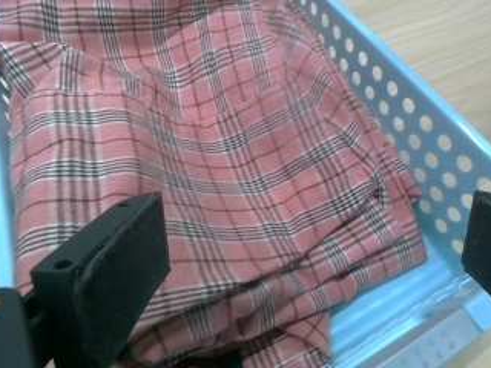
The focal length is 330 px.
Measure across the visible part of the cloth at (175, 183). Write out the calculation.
Actual span ≈ 20.8 cm
Edge pixels: (11, 183), (413, 183)
Span in pixels = 413 − 11 = 402 px
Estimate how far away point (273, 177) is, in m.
0.20
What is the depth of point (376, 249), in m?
0.19
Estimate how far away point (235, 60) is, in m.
0.21
